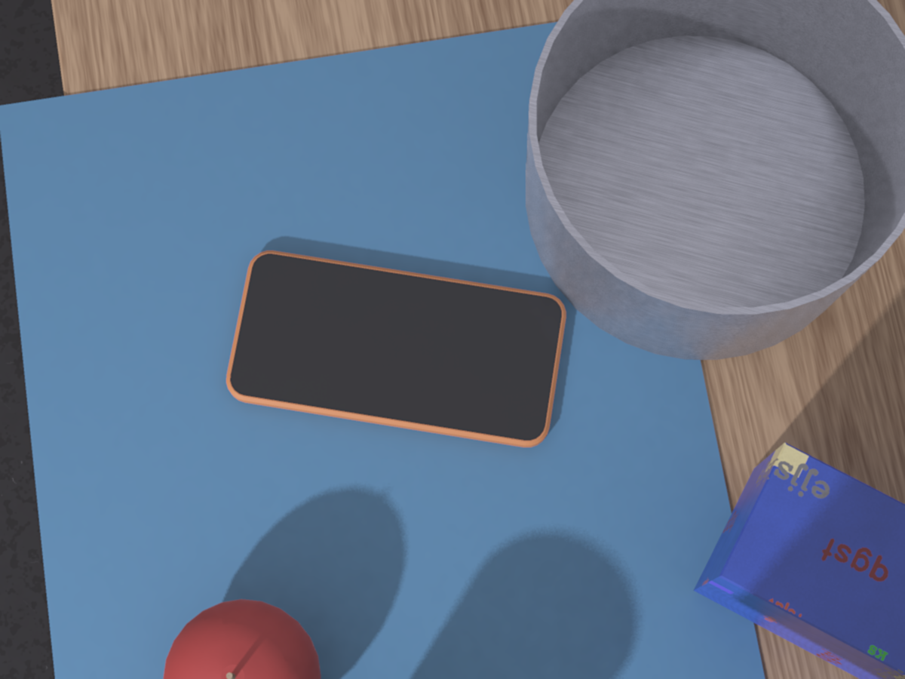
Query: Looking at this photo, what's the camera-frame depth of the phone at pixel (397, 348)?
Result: Approx. 733 millimetres
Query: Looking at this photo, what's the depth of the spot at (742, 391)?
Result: Approx. 738 millimetres
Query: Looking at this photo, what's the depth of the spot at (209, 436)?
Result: Approx. 732 millimetres
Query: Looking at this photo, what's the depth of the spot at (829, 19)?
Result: Approx. 714 millimetres
